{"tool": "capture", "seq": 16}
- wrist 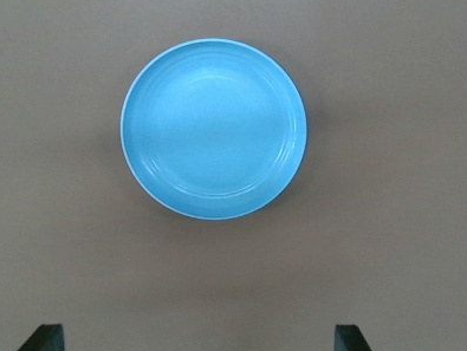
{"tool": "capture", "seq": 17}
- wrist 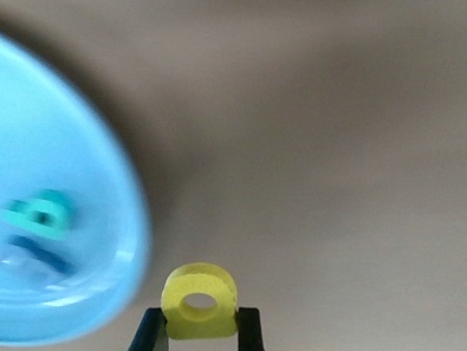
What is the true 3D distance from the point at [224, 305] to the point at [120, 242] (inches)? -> around 3.8 inches
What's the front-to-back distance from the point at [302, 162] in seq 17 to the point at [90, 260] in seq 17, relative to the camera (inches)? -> around 1.3 inches
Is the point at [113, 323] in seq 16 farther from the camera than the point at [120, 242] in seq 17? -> yes
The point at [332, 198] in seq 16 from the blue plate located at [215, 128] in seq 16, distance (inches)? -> around 6.3 inches
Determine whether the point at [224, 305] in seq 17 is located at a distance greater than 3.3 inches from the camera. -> yes
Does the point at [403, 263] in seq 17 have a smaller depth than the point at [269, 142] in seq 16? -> yes
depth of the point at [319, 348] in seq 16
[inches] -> around 23.7 inches
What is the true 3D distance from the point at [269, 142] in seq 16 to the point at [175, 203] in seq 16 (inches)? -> around 4.9 inches
